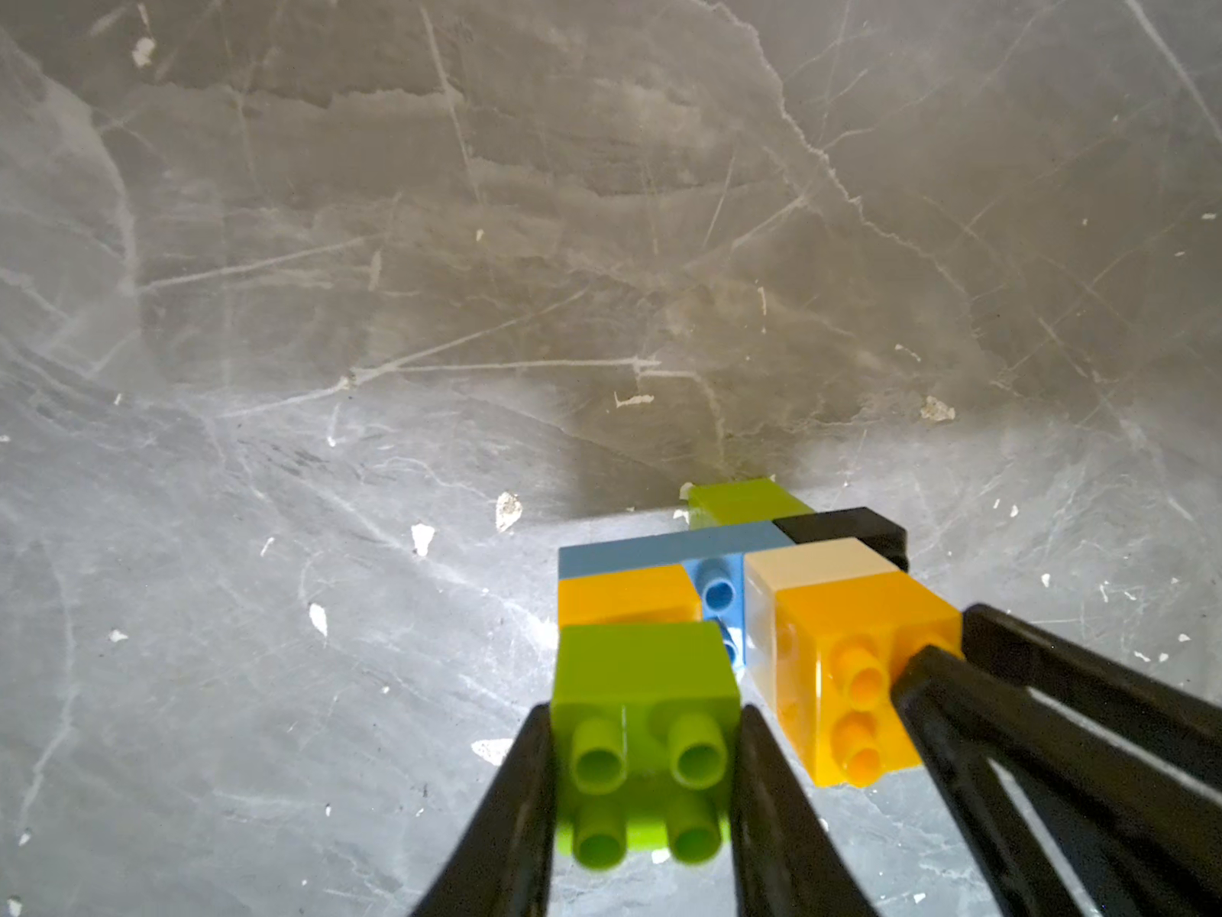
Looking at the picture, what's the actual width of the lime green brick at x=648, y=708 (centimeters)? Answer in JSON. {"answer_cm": 2.9}
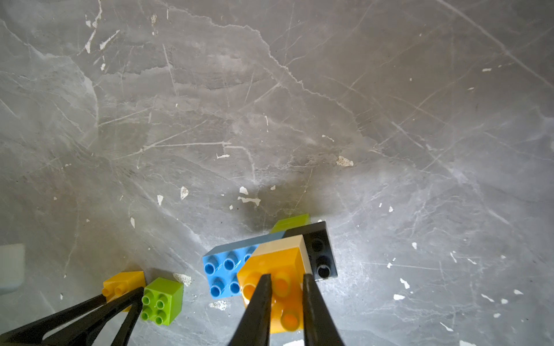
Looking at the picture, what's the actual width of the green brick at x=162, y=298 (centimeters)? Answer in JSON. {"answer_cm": 3.9}
